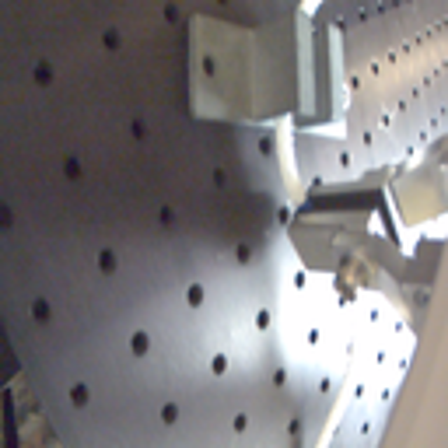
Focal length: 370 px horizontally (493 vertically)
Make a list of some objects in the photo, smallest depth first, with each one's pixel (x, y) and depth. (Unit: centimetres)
perforated metal board: [155, 292], 12.3 cm
white metal bracket: [278, 68], 12.8 cm

